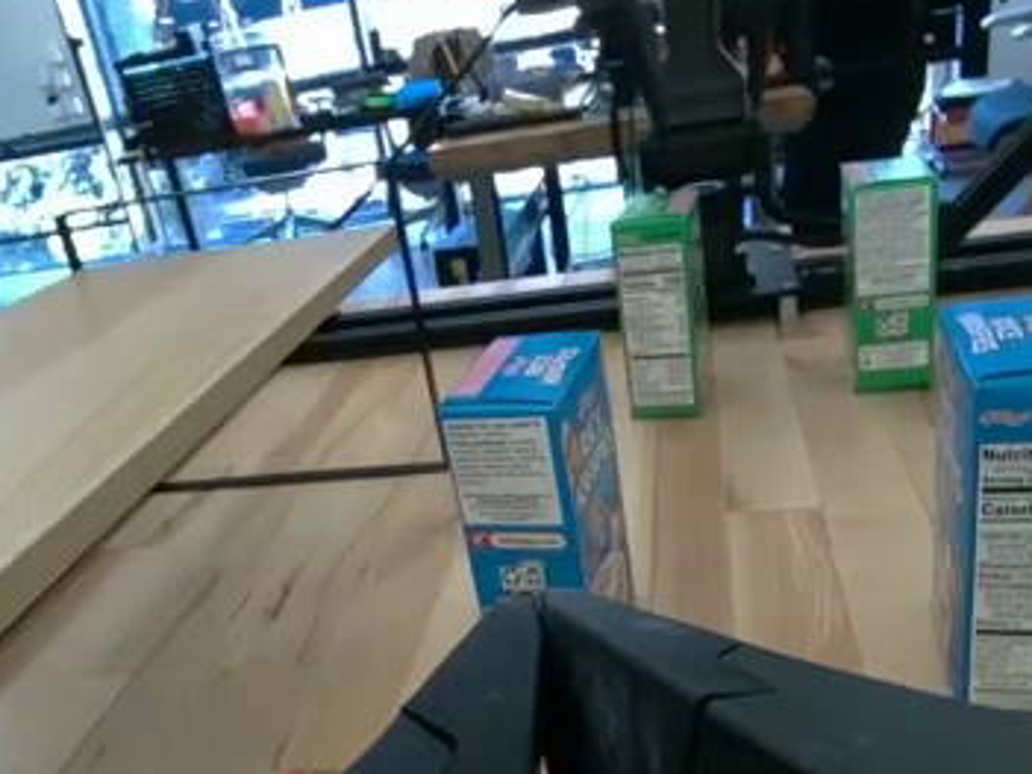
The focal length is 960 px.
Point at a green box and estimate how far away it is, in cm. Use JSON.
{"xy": [889, 186], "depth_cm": 50.2}
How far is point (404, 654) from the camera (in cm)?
41.2
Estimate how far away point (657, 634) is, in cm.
8.3
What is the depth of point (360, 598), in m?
0.459
